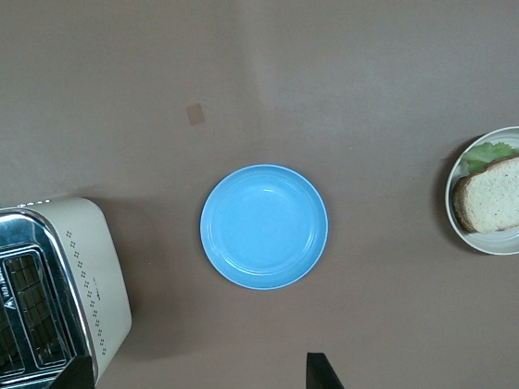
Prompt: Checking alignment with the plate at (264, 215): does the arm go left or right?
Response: Right.

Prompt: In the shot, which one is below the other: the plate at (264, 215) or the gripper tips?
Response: The gripper tips.

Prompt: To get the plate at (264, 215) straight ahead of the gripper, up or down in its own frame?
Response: Up.

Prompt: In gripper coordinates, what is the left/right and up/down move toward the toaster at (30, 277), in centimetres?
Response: 22.8 cm left, then 2.4 cm down.

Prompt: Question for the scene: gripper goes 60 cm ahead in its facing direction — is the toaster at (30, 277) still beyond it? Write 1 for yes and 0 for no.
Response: 0

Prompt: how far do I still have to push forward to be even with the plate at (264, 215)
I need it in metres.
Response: 0.412 m.

